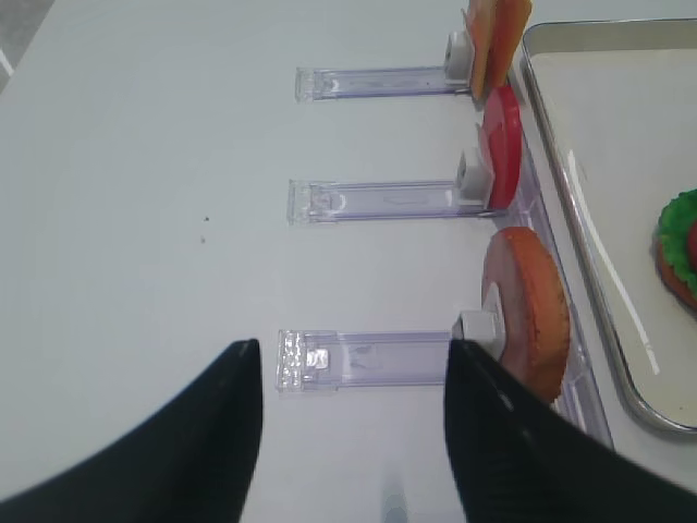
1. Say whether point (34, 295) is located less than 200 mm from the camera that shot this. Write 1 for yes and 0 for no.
0
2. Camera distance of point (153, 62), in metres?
0.538 m
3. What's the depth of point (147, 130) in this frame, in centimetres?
48.2 cm
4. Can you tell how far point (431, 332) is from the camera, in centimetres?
34.5 cm
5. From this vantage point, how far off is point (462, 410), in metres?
0.106 m
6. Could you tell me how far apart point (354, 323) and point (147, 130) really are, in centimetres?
27.2 cm
